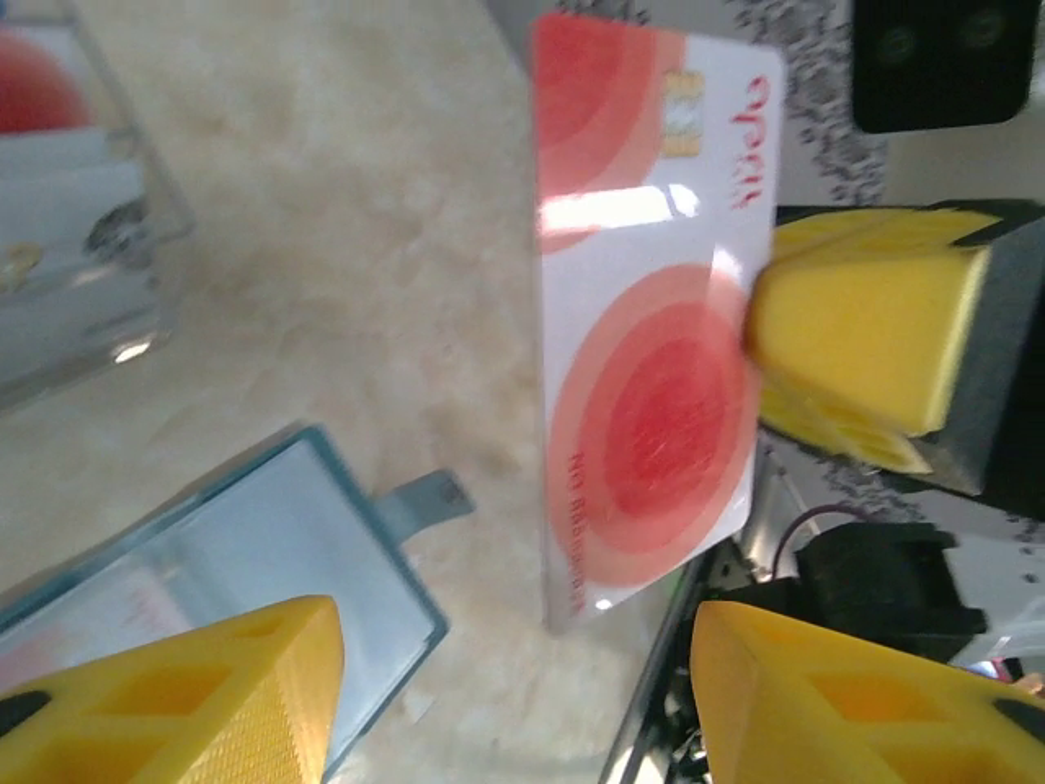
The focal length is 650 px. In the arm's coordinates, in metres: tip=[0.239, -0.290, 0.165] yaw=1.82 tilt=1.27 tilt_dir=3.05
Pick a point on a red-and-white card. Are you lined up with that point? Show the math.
Red-and-white card: at (653, 327)
Going straight down, the gripper lands at: (110, 746)
Error right in the picture: about -0.005 m (as if seen from straight overhead; perspective puts the point's pixel right of the landing spot)
Error up in the picture: about 0.037 m
Picture right, in the arm's axes = (cos(yaw), sin(yaw)) = (cos(1.82), sin(1.82)) = (-0.247, 0.969)
Picture up, in the arm's axes = (-sin(yaw), cos(yaw)) = (-0.969, -0.247)
Move = error right * picture right + error up * picture up = -0.005 * (-0.247, 0.969) + 0.037 * (-0.969, -0.247) = (-0.035, -0.014) m
New position = tip + move = (0.239, -0.290) + (-0.035, -0.014) = (0.204, -0.304) m
Distance to move = sqrt((-0.035)^2 + (-0.014)^2) = 0.038 m
Lined up (within 0.02 m)? 0.038 >= 0.02, so no
